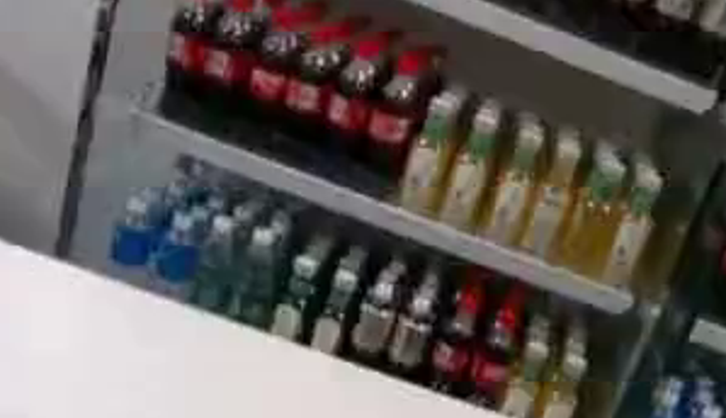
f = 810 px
Query: So how far away from us is the point at (185, 32) in this picture, in feet? Leave out the unit.
Result: 4.5
Query: I want to know how far the point at (103, 166) is from the camera. Report lengths in feet. Leave out the unit.
Result: 5.3
Query: checking depth order, the point at (496, 295) or the point at (275, 353) nearer the camera?
Result: point at (275, 353)
Query: Is the separation between the point at (591, 280) and the camera under 2.3 feet? Write 1 for yes and 0 for no.
Result: 0
Query: Can you tell if the point at (25, 54) is closer to the camera than the point at (416, 268)? Write 1 for yes and 0 for no.
Result: 0
Query: The point at (185, 32) and the point at (25, 54): distance, in feet? Leave out the unit.
Result: 2.8
Query: Compute the norm of the vector from the point at (103, 166) to the point at (416, 268). Report lengths in feet. Leave out the unit.
Result: 2.0
